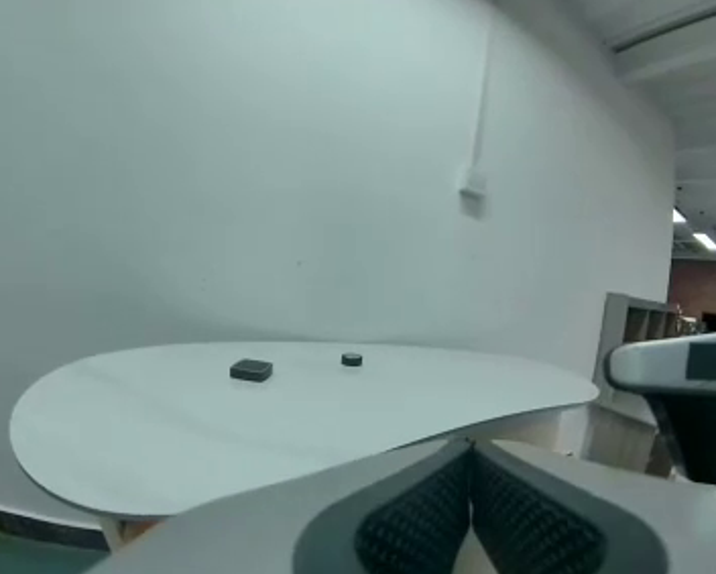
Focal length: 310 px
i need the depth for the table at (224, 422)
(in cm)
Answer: Roughly 43.2 centimeters.
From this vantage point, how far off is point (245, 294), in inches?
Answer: I'd estimate 35.2 inches.
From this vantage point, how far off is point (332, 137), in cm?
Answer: Depth: 91.4 centimeters.
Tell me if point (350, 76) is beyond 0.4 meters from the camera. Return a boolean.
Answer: true
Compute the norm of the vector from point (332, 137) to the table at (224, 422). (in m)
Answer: Somewhere around 0.803 meters.
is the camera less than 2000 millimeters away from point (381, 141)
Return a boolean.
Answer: true
